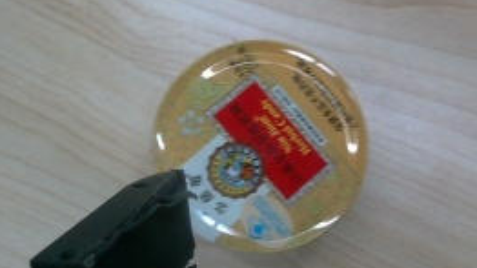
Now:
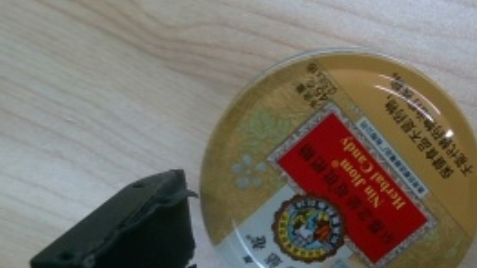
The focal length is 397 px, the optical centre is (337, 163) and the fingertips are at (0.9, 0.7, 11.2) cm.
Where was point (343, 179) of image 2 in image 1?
[262, 130]
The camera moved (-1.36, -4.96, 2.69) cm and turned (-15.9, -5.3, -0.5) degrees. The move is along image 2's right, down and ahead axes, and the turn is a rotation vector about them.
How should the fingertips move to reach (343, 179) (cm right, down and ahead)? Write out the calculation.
Same point in image 1: (262, 130)
Lens distortion: small
Corrected for the turn = (262, 130) rotated by (15.9, 5.3, 0.5) degrees = (297, 14)
Shift in y = 14 - 179 = -165 px
Pixels from centre = 14 - 163 = -149 px
Depth = (focal length * move down - pixels from centre * move ahead) / shift = (397 * (-4.96) - (-149) * 2.69) / (-165) = (-1969.12 - (-400.81)) / (-165) = -1568.31 / (-165) = 9.5 cm
Right of the camera = (x - centre x) * depth / focal length = (343 - 337) * 9.5 / 397 = 0.1 cm
Down from the camera = (y - centre y) * depth / focal length = (179 - 163) * 9.5 / 397 = 0.4 cm
From the fingertips = (right, down, depth) - fingertips = (0.1, 0.4, 9.5) - (0.9, 0.7, 11.2) = (-0.8, -0.3, -1.7) cm
Between the fingers? yes
